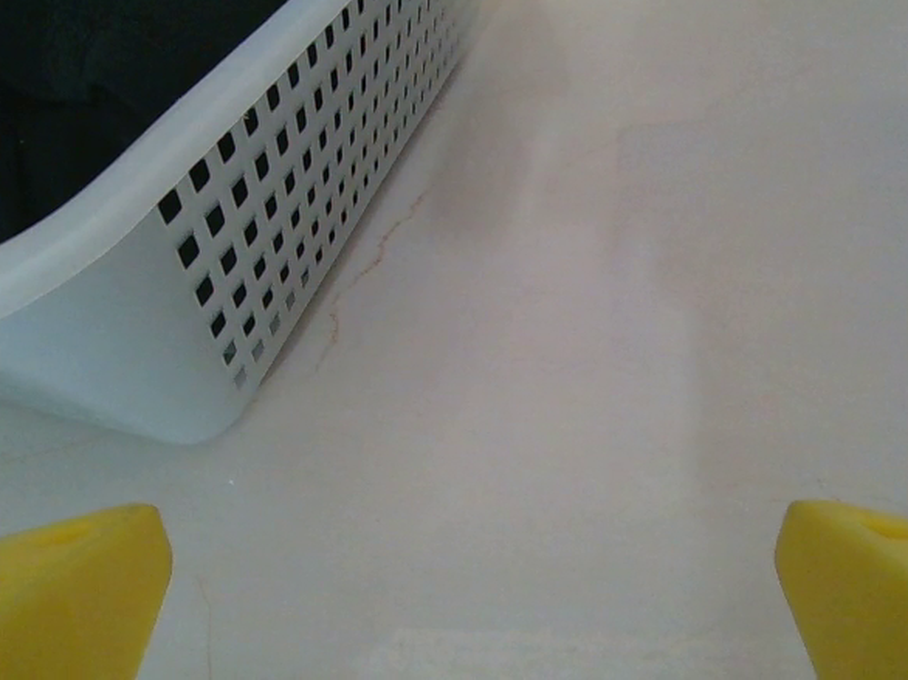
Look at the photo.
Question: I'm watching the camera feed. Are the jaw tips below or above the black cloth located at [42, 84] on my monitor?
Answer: below

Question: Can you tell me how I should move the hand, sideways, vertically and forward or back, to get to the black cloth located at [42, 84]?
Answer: left: 20.7 centimeters; up: 4.3 centimeters; forward: 24.0 centimeters

